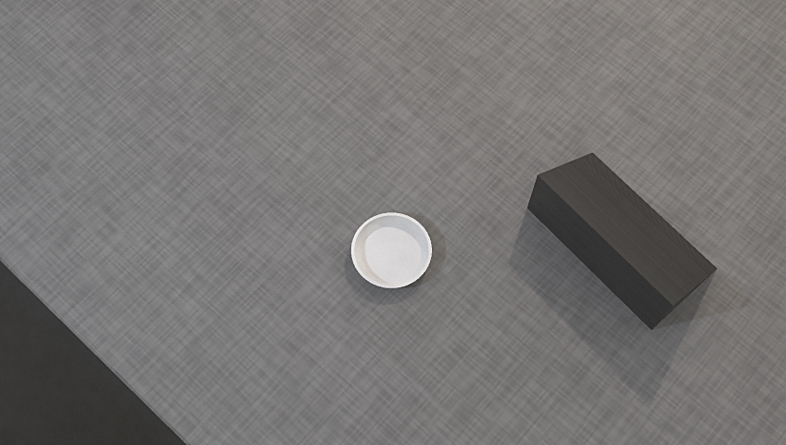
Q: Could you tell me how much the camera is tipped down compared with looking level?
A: 67°
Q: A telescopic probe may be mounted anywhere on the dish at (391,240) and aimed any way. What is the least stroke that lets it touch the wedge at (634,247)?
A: 0.08 metres
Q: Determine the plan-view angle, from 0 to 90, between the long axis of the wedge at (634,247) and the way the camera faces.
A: 41°
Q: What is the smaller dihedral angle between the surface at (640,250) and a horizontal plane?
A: 39°
